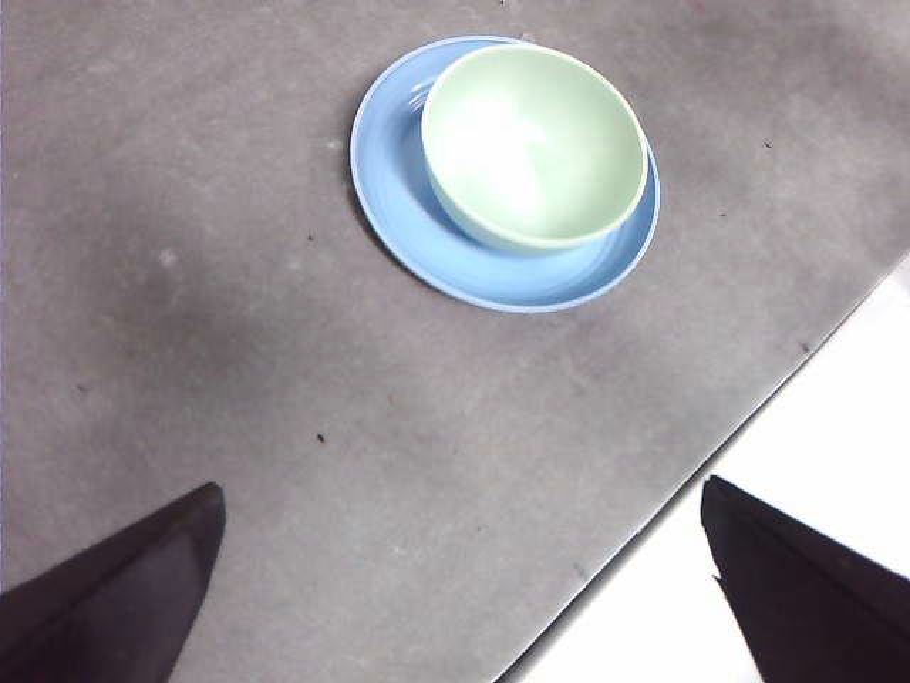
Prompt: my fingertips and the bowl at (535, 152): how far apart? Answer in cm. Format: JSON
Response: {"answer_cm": 34.8}

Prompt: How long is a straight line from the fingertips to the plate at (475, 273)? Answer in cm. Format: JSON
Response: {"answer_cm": 28.2}

